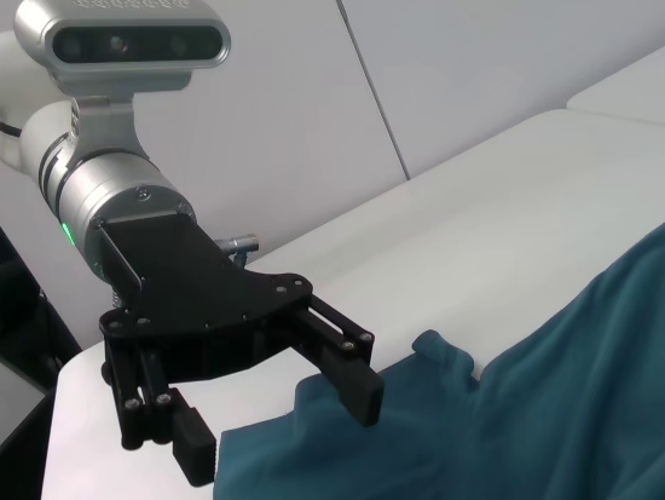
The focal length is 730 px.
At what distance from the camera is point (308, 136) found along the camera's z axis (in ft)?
2.485

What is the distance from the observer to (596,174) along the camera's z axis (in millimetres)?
617

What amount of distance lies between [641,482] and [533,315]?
0.187 meters

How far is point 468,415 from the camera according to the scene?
41.0cm

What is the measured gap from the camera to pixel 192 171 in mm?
735

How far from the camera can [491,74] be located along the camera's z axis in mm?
793

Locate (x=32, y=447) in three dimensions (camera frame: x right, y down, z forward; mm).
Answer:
(-278, 182, 687)

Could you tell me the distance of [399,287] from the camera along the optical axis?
0.586 meters

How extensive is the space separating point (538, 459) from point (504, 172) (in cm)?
40.1

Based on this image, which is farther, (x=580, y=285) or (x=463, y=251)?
(x=463, y=251)

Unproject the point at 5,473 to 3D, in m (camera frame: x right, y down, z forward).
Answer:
(-0.299, 0.204, 0.678)

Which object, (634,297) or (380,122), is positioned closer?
(634,297)

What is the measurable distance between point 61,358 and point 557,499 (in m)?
1.512

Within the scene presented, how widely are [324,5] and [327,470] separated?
0.472m

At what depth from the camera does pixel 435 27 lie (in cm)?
75.7

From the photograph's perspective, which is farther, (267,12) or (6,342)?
(6,342)

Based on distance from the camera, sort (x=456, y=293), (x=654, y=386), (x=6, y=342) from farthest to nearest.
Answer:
1. (x=6, y=342)
2. (x=456, y=293)
3. (x=654, y=386)

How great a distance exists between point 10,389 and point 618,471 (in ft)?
5.000

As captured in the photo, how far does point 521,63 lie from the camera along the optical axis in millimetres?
798

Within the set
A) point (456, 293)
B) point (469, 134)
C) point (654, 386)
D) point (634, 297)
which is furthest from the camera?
point (469, 134)

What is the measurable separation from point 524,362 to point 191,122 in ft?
1.417

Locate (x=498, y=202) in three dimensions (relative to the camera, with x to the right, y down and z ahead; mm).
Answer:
(147, -42, 650)

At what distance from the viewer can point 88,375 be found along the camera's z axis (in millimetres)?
682
